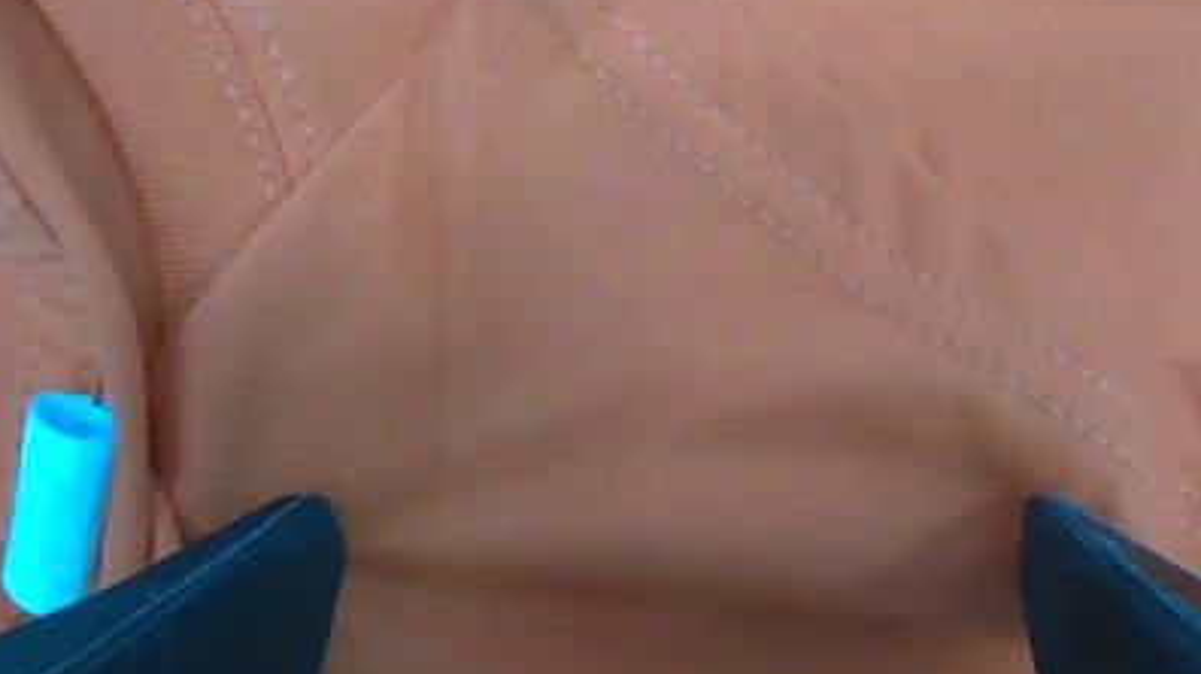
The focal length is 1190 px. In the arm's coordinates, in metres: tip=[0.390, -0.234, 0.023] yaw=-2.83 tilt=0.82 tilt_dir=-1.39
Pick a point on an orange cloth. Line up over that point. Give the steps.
Orange cloth: at (680, 101)
Spot straight below the gripper: (670, 522)
Gap right in the image ≈ 0.000 m
Gap up in the image ≈ 0.053 m
Image right, in the arm's axes = (cos(yaw), sin(yaw)) = (cos(-2.83), sin(-2.83)) = (-0.952, -0.307)
Image up, in the arm's axes = (-sin(yaw), cos(yaw)) = (0.307, -0.952)
Move = gap right * image right + gap up * image up = 0.000 * (-0.952, -0.307) + 0.053 * (0.307, -0.952) = (0.016, -0.050) m
Target = tip + move = (0.390, -0.234) + (0.016, -0.050) = (0.406, -0.284) m
Distance to move = sqrt(0.016^2 + (-0.050)^2) = 0.052 m
Lined up before moving (within 0.02 m)? 0.052 >= 0.02, so no
